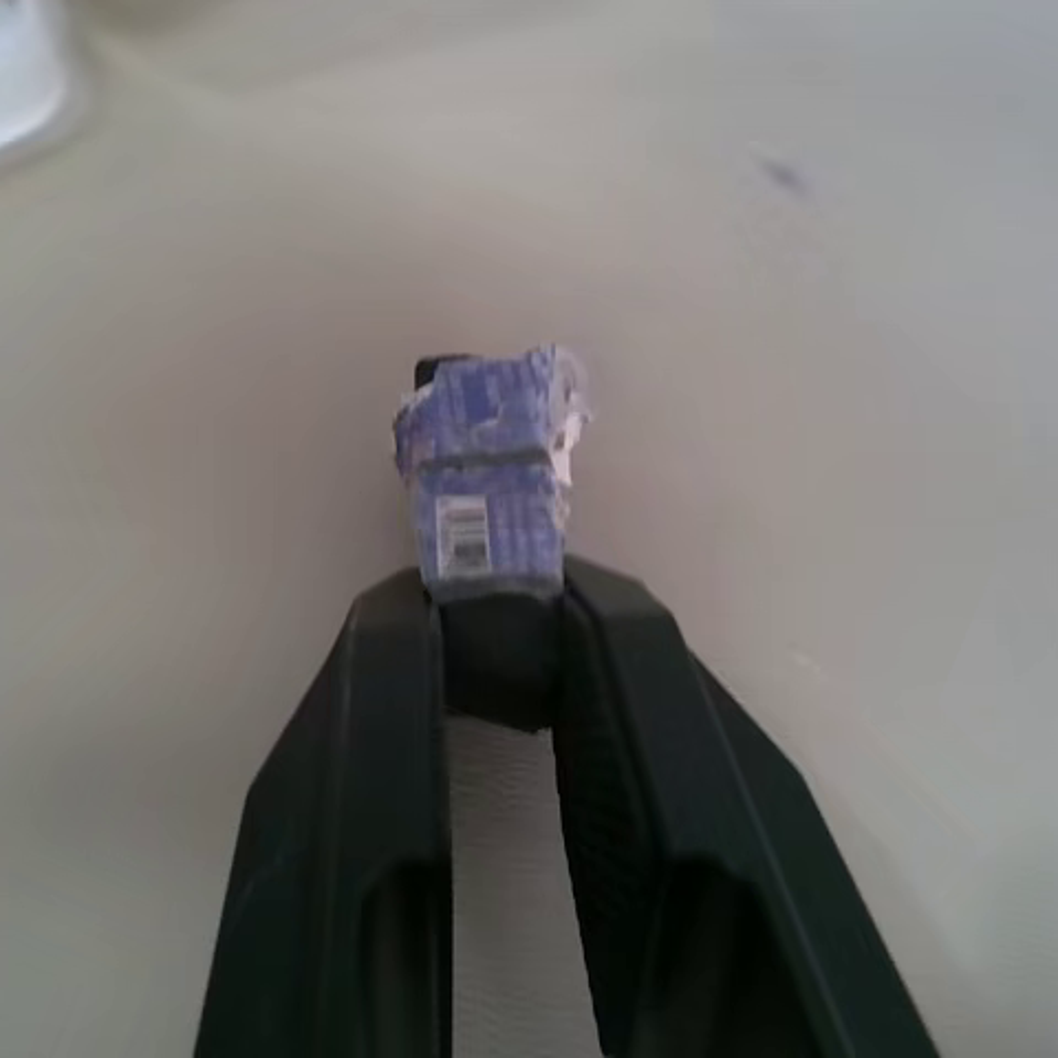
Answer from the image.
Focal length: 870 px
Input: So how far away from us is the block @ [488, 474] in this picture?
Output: 0.091m
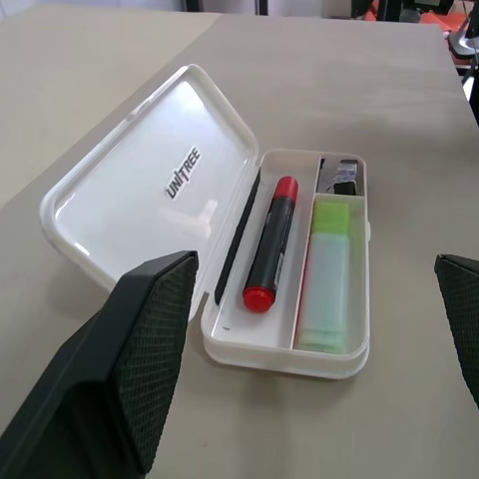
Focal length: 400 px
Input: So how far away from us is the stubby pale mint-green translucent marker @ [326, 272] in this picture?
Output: 0.235m
